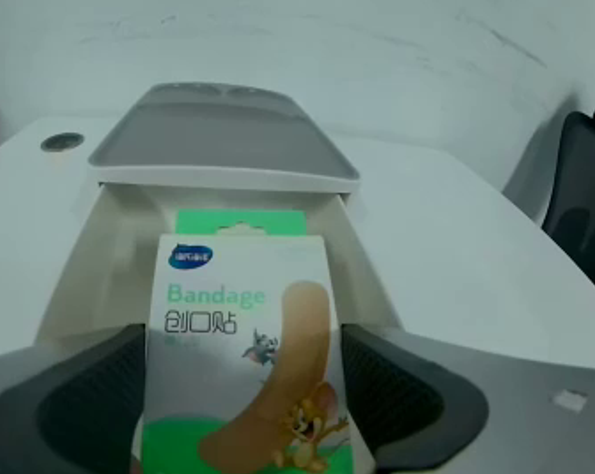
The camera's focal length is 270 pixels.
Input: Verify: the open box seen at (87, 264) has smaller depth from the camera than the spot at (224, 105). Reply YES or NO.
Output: YES
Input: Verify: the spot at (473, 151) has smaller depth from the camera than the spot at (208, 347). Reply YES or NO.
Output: NO
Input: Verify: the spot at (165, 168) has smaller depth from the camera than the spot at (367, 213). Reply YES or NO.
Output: YES
